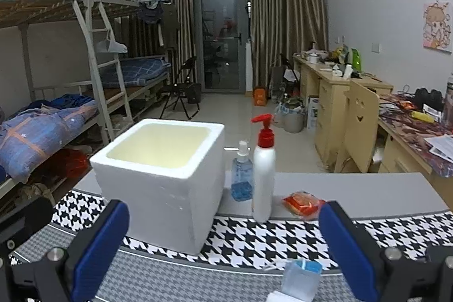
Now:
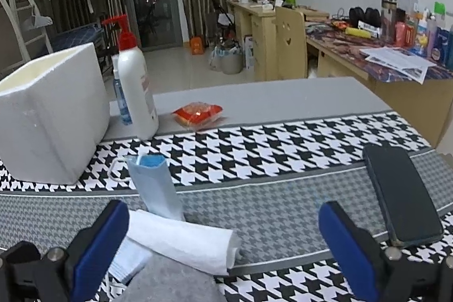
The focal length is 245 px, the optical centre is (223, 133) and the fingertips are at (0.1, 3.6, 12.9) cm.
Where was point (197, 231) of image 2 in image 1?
out of view
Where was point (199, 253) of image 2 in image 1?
out of view
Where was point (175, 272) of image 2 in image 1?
out of view
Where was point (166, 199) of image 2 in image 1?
[310, 290]
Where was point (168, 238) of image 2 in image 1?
out of view
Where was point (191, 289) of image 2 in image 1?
out of view
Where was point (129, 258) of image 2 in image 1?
out of view
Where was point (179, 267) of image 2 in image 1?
out of view
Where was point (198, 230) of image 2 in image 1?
out of view
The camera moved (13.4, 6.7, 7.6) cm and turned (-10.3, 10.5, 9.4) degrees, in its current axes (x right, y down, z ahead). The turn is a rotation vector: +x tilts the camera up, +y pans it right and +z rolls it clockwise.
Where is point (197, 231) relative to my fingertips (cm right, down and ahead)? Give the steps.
In image 1: out of view, so can't triangulate
Depth by eye ≈ 18.3 cm
Right of the camera ≈ -2.1 cm
Down from the camera ≈ 7.8 cm
From the fingertips = (right, down, depth) - fingertips = (-2.1, 7.8, 18.3) - (0.1, 3.6, 12.9) = (-2.2, 4.2, 5.4) cm
If I closed now, would that point be between the fingertips? no
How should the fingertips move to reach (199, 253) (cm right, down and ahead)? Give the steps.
In image 1: out of view, so can't triangulate
Depth by eye ≈ 17.0 cm
Right of the camera ≈ -1.8 cm
Down from the camera ≈ 9.1 cm
From the fingertips = (right, down, depth) - fingertips = (-1.8, 9.1, 17.0) - (0.1, 3.6, 12.9) = (-1.9, 5.5, 4.1) cm
If I closed now, would that point be between the fingertips? no
